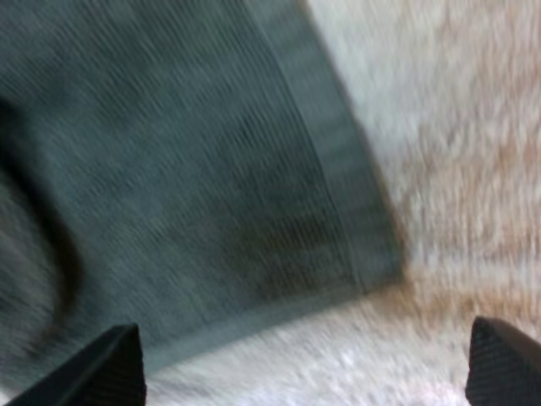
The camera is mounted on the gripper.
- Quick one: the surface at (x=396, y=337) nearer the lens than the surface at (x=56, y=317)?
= yes
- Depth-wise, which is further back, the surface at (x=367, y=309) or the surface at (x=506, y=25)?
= surface at (x=367, y=309)
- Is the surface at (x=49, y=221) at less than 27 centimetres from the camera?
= yes
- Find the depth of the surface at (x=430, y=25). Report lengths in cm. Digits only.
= 13.9
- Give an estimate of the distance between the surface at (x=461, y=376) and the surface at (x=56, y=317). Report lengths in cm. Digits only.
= 14.6
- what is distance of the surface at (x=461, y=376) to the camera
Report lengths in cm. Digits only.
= 15.7
